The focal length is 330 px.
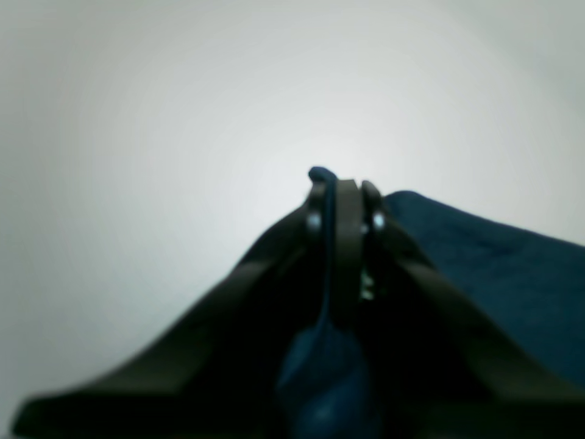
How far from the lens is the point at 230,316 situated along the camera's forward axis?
0.216ft

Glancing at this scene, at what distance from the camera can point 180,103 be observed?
0.16 m

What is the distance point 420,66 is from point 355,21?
0.135 ft

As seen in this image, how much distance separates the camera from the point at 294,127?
0.15m

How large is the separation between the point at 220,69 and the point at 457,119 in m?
0.11

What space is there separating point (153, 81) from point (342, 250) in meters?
0.12

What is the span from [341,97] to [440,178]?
6.0 cm

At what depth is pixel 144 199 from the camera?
148mm

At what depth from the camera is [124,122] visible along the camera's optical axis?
0.16 metres

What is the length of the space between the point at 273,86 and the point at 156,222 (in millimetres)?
80

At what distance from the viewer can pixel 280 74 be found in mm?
159

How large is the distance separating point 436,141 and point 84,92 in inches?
6.32

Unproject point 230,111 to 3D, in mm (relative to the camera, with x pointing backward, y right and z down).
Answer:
(-155, -27, -49)

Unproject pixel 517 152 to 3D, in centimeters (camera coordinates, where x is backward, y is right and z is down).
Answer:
(-14.4, 10.6, -3.2)

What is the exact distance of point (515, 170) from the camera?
14.2 centimetres

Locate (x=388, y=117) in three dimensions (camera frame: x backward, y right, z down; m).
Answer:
(-0.151, 0.045, -0.047)

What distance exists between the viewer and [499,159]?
0.471 feet

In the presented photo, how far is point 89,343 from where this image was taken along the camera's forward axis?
5.30 inches
